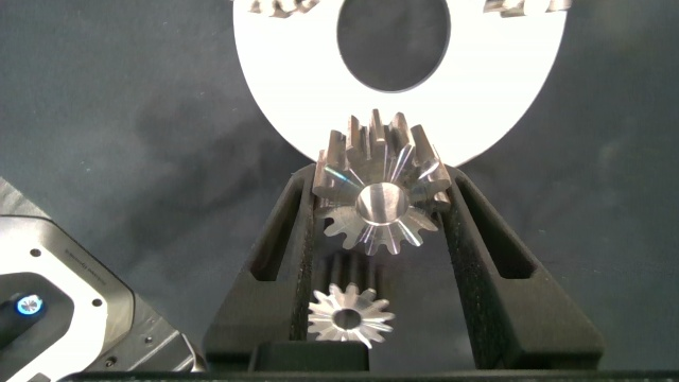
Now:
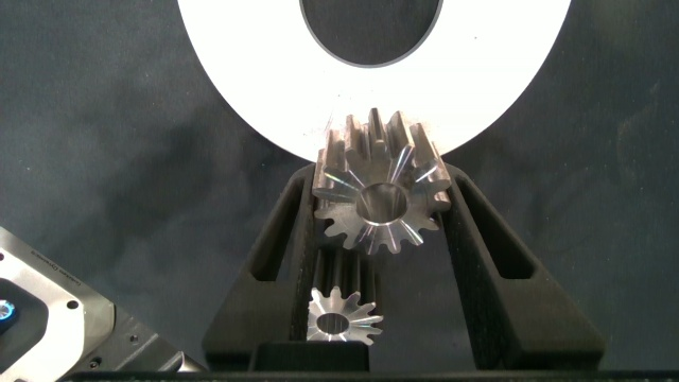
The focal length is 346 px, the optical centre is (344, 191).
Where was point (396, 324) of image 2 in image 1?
[401, 326]
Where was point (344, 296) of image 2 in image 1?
[358, 292]
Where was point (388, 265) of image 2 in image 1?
[398, 270]
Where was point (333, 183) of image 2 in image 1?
moved
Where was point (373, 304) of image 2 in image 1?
[385, 301]
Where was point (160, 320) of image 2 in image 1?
[184, 317]
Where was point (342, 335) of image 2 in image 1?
[356, 331]
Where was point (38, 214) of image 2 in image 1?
[89, 211]
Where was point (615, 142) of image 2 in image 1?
[598, 165]
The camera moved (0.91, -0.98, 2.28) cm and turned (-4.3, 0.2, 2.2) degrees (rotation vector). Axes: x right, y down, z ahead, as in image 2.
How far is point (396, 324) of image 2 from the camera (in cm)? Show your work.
Same point in image 1: (401, 326)
Lens distortion: small
With the camera's turn undone = (401, 326) rotated by (4.3, -0.2, -2.2) degrees = (403, 295)
Disparity in y = 295 − 324 = -29 px
Pixels from centre = 295 − 191 = 104 px
Depth = (focal length × move down − pixels from centre × move ahead) / disparity = (346 × (-0.98) − 104 × 2.28) / (-29) = (-339.08 − 237.12) / (-29) = -576.2 / (-29) = 19.9 cm
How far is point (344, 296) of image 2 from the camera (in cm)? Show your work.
Same point in image 1: (358, 292)
Lens distortion: small
With the camera's turn undone = (358, 292) rotated by (4.3, -0.2, -2.2) degrees = (360, 264)
Disparity in y = 264 − 296 = -32 px
Pixels from centre = 264 − 191 = 73 px
Depth = (focal length × move down − pixels from centre × move ahead) / disparity = (346 × (-0.98) − 73 × 2.28) / (-32) = (-339.08 − 166.44) / (-32) = -505.52 / (-32) = 15.8 cm
